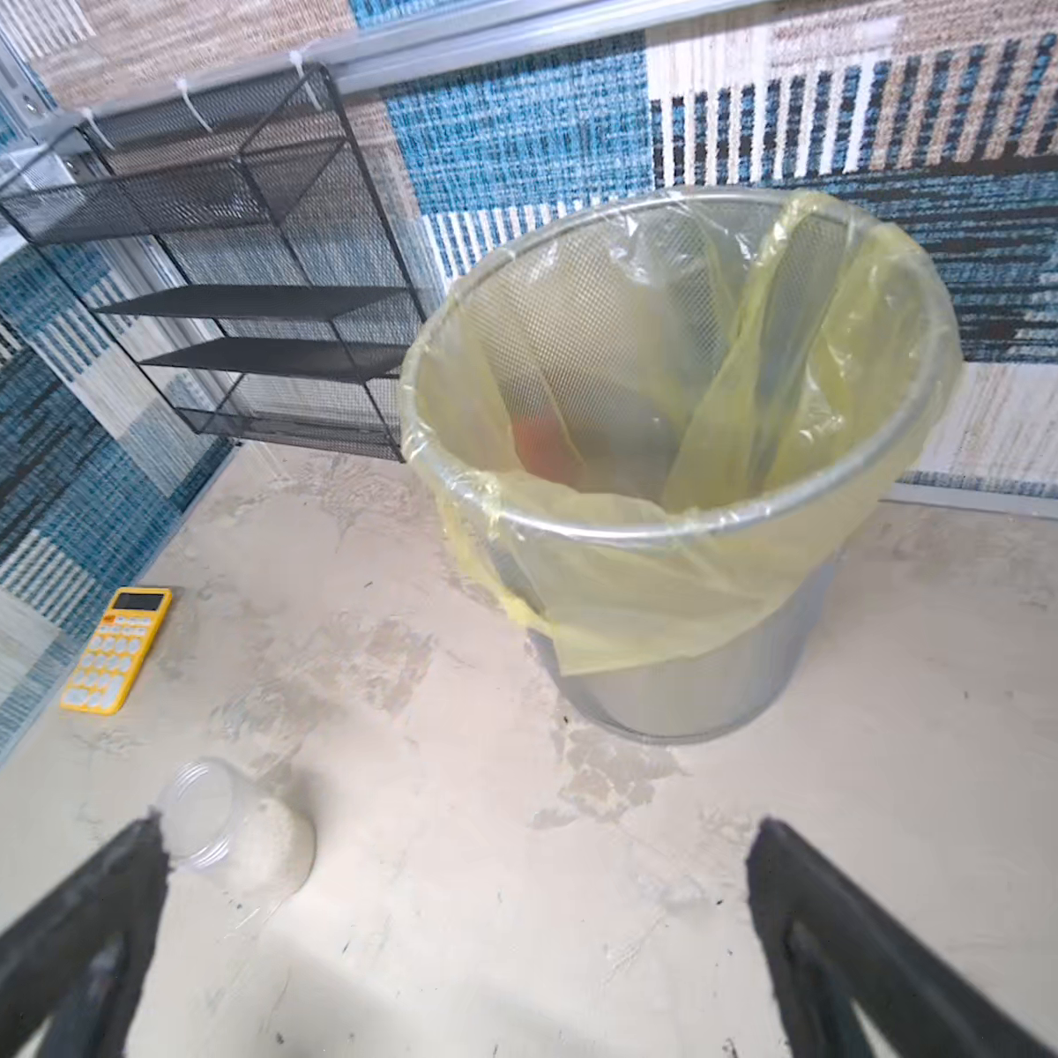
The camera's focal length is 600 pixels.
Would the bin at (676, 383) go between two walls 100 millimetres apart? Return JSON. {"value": false}
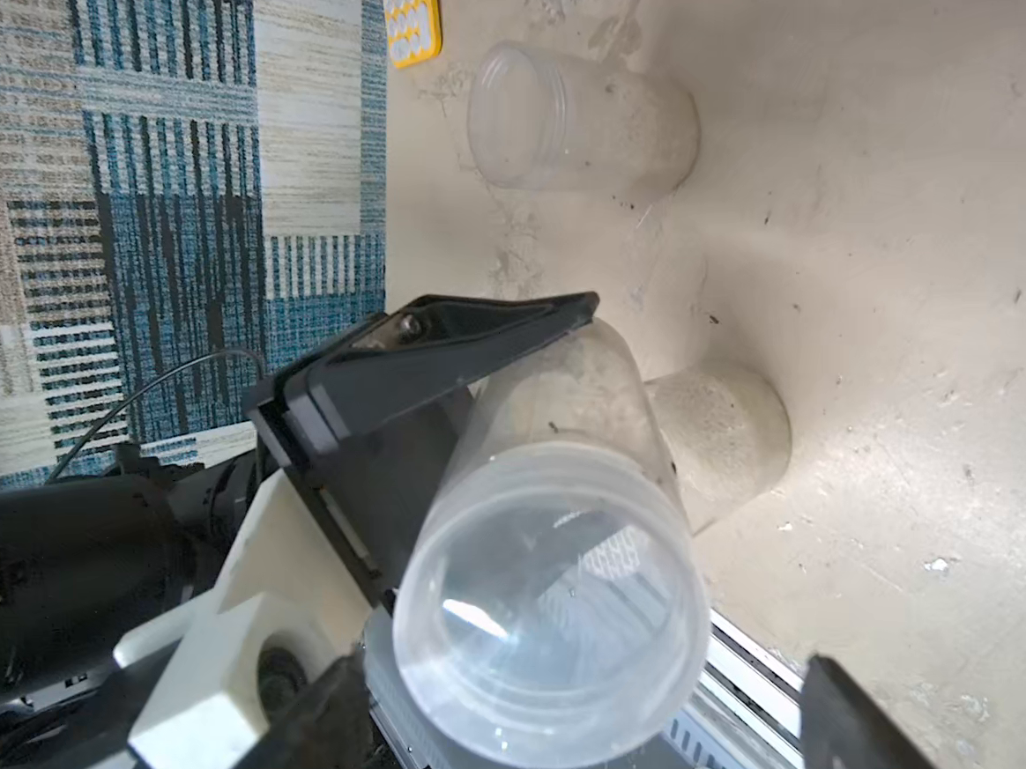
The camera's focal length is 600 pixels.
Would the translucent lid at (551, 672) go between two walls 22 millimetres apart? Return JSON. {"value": false}
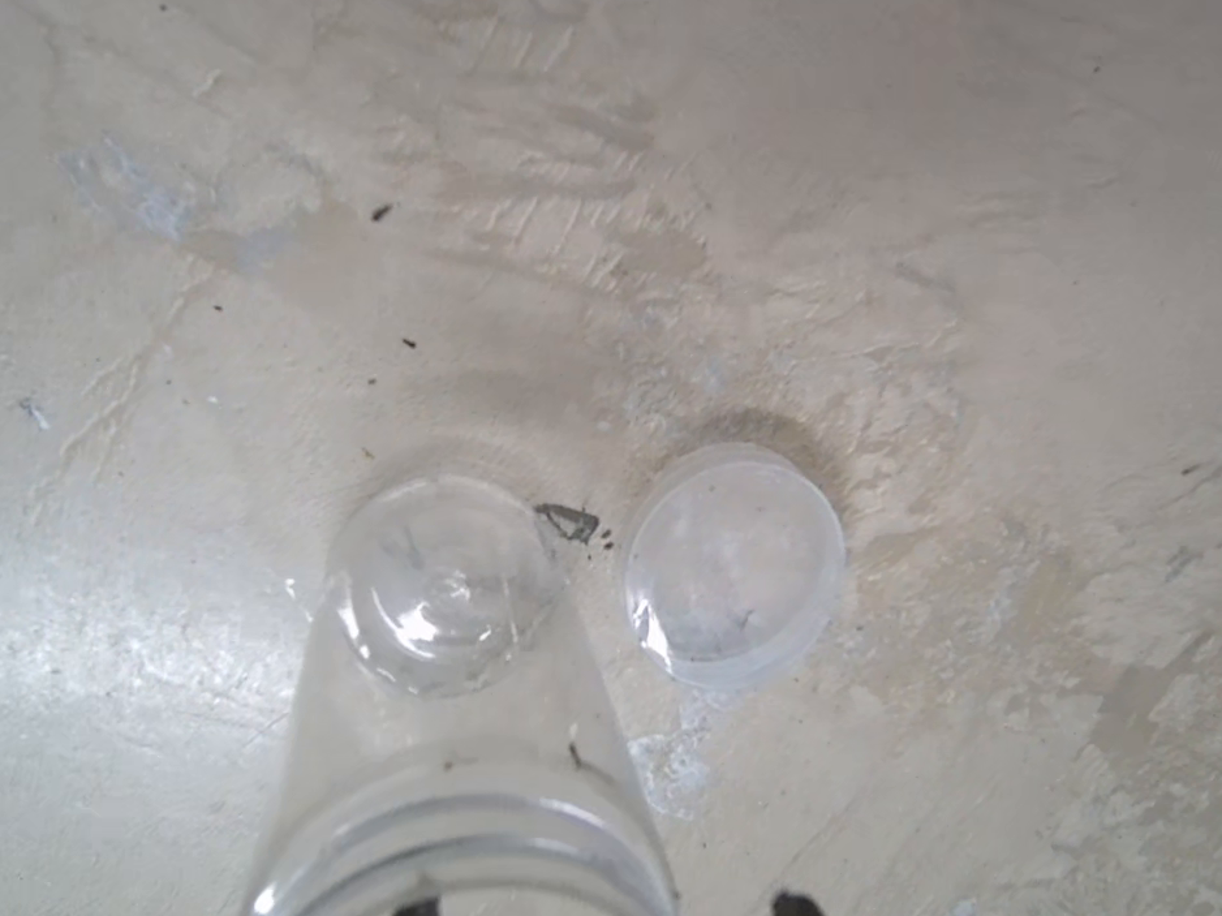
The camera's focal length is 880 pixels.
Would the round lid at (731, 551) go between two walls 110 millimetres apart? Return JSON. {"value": true}
